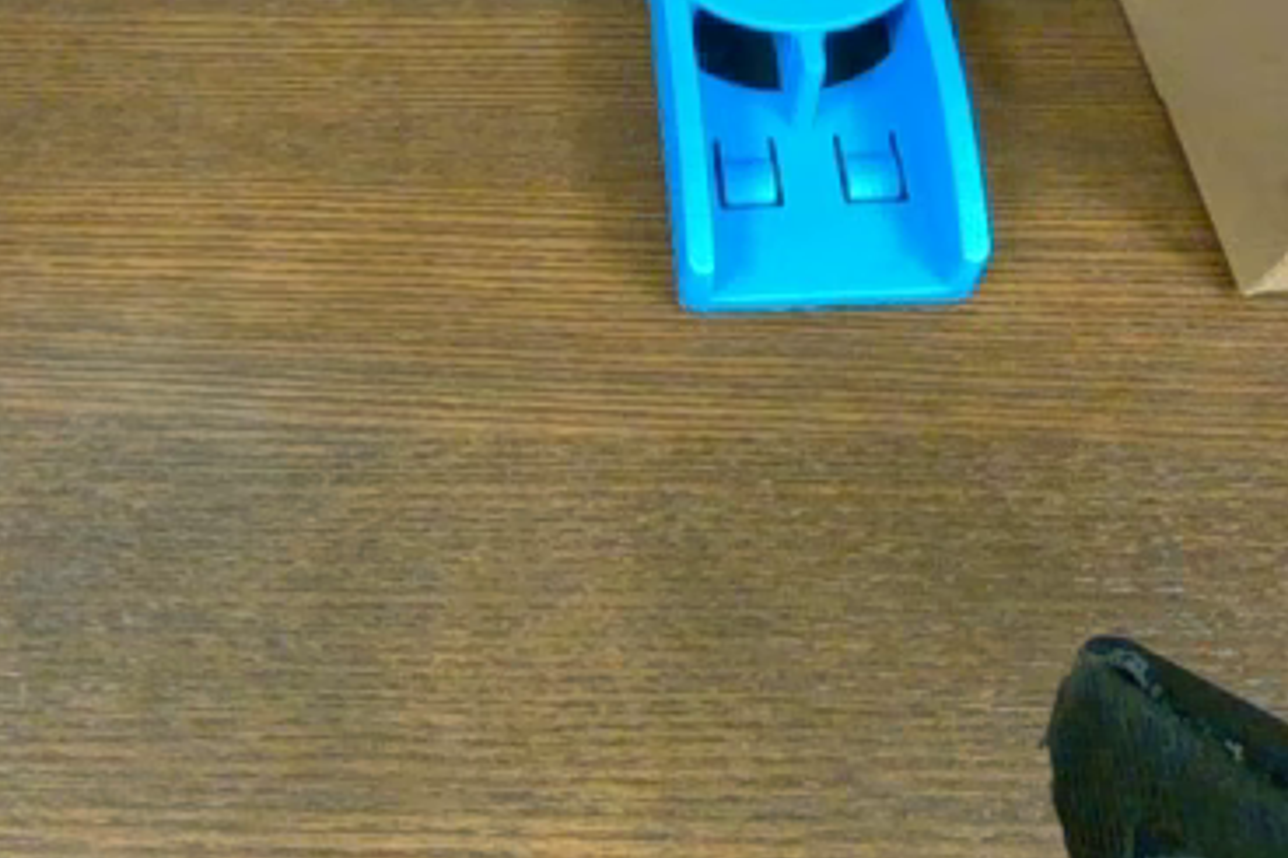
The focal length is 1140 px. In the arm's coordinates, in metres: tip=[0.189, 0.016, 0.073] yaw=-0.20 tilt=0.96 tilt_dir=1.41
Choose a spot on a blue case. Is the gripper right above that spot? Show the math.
Blue case: pixel (827, 187)
Going straight down, the gripper lands at: (533, 793)
Offset right in the picture ≈ 0.054 m
Offset up in the picture ≈ 0.101 m
Picture right, in the arm's axes = (cos(yaw), sin(yaw)) = (cos(-0.20), sin(-0.20)) = (0.980, -0.199)
Picture up, in the arm's axes = (-sin(yaw), cos(yaw)) = (0.199, 0.980)
Move = offset right · picture right + offset up · picture up = 0.054 · (0.980, -0.199) + 0.101 · (0.199, 0.980) = (0.073, 0.088) m
Goal = tip + move = (0.189, 0.016) + (0.073, 0.088) = (0.262, 0.104) m
Length of the move = √(0.073² + 0.088²) = 0.114 m
Lined up (within 0.02 m)? 0.114 ≥ 0.02, so no
